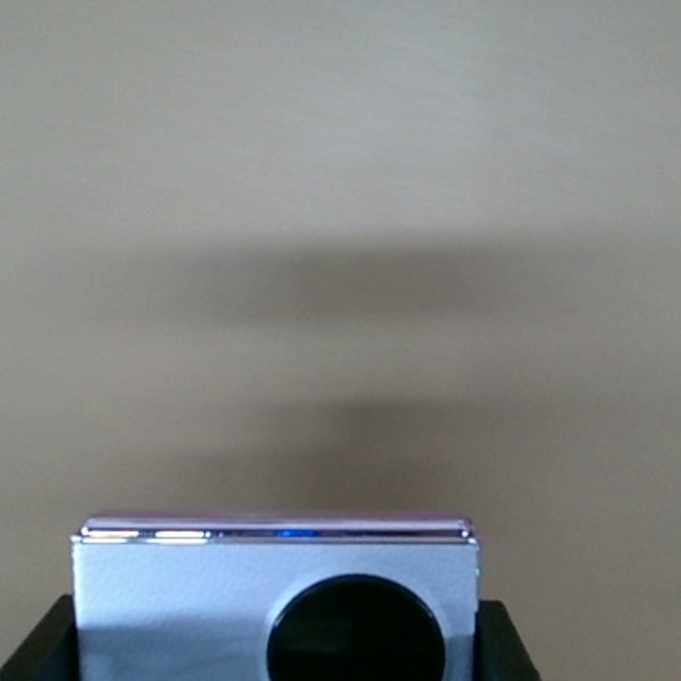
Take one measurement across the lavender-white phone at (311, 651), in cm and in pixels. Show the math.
Physical size ≈ 7.1 cm
Endpoints: (81, 651), (472, 651)
Size in the image = 472 − 81 = 391 px
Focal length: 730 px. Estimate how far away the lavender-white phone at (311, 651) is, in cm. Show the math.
Depth = focal length × physical size ÷ size in the image = 730 × 7.1 ÷ 391 = 13.3 cm
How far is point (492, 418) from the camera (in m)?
0.28
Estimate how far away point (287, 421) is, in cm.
29.2
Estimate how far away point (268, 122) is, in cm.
26.7
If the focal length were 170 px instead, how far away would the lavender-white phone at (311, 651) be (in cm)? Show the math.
Depth = focal length × physical size ÷ size in the image = 170 × 7.1 ÷ 391 = 3.1 cm
